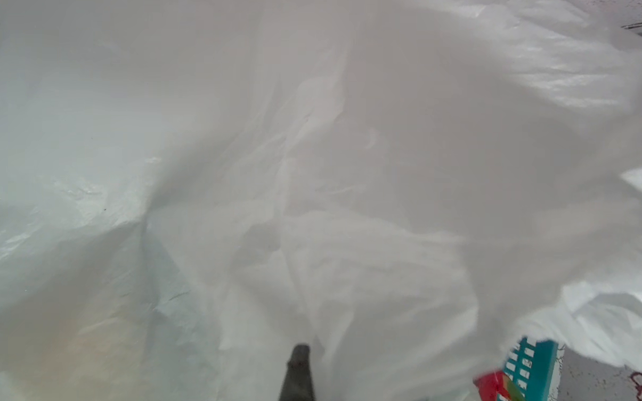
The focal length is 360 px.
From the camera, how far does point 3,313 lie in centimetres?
18.4

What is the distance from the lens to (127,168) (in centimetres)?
18.9

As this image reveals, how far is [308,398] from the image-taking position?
0.226 ft

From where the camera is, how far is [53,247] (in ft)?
0.630

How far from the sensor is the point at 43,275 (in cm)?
19.2

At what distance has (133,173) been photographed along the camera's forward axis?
191mm

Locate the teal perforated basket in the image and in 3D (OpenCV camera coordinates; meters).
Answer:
(530,391), at (0.238, 0.199, 0.425)

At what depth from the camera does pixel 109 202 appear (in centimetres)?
19.5
